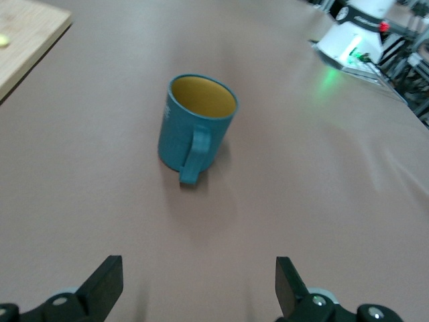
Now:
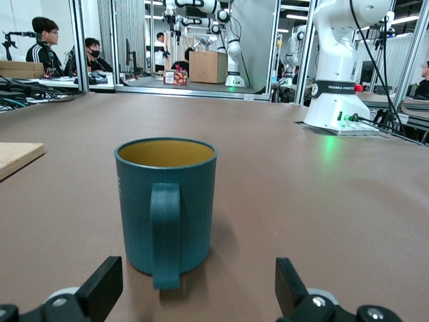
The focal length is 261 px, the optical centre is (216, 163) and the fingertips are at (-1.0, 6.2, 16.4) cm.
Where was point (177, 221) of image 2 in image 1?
[206, 153]
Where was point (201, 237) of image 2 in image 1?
[211, 155]
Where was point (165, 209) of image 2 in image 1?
[201, 146]
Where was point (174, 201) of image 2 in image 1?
[207, 141]
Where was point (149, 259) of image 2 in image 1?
[178, 163]
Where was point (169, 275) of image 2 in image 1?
[192, 176]
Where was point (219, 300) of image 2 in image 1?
[214, 194]
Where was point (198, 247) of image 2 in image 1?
[208, 160]
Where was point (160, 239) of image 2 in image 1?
[192, 157]
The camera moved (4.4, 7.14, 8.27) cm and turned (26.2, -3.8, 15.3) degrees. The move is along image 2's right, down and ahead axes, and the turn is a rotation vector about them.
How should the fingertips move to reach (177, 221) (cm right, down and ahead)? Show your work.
Same point in image 1: (206, 153)
Lens distortion: small
Corrected for the turn = (206, 153) rotated by (-26.2, 3.8, -15.3) degrees = (238, 279)
Shift in x = 238 − 177 = 61 px
Pixels from centre = 238 − 216 = 22 px
Depth = (focal length × move right − pixels from centre × move ahead) ÷ shift = (261 × 4.4 − 22 × 8.27) ÷ 61 = (1148.4 − 181.94) ÷ 61 = 966.46 ÷ 61 = 15.8 cm
Right of the camera = (x − centre x) × depth ÷ focal length = (177 − 216) × 15.8 ÷ 261 = -2.4 cm
Down from the camera = (y − centre y) × depth ÷ focal length = (221 − 163) × 15.8 ÷ 261 = 3.5 cm
Offset = (right, down, depth) − fingertips = (-2.4, 3.5, 15.8) − (-1.0, 6.2, 16.4) = (-1.4, -2.7, -0.6) cm
If I closed now, would that point be between the fingertips? no
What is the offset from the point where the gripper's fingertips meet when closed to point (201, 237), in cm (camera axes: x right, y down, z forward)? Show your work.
Same point in image 1: (211, 155)
Lens distortion: small
Corrected for the turn = (211, 155) rotated by (-26.2, 3.8, -15.3) degrees = (244, 279)
Shift in x = 244 − 201 = 43 px
Pixels from centre = 244 − 216 = 28 px
Depth = (focal length × move right − pixels from centre × move ahead) ÷ shift = (261 × 4.4 − 28 × 8.27) ÷ 43 = (1148.4 − 231.56) ÷ 43 = 916.84 ÷ 43 = 21.3 cm
Right of the camera = (x − centre x) × depth ÷ focal length = (201 − 216) × 21.3 ÷ 261 = -1.2 cm
Down from the camera = (y − centre y) × depth ÷ focal length = (237 − 163) × 21.3 ÷ 261 = 6.0 cm
Offset = (right, down, depth) − fingertips = (-1.2, 6.0, 21.3) − (-1.0, 6.2, 16.4) = (-0.2, -0.2, 4.9) cm
If I closed now, would that point be between the fingertips? no
